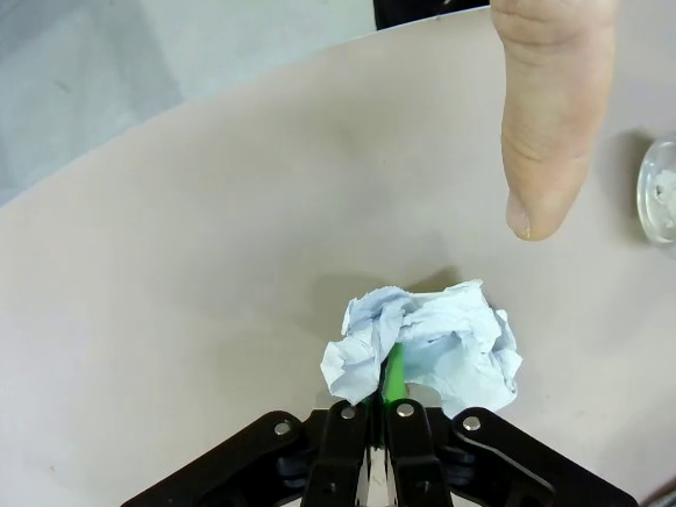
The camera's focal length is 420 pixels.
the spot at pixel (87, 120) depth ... 104.8cm.
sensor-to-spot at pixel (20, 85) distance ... 103.7cm.
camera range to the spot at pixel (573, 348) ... 16.3cm.
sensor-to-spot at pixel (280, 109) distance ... 15.4cm.
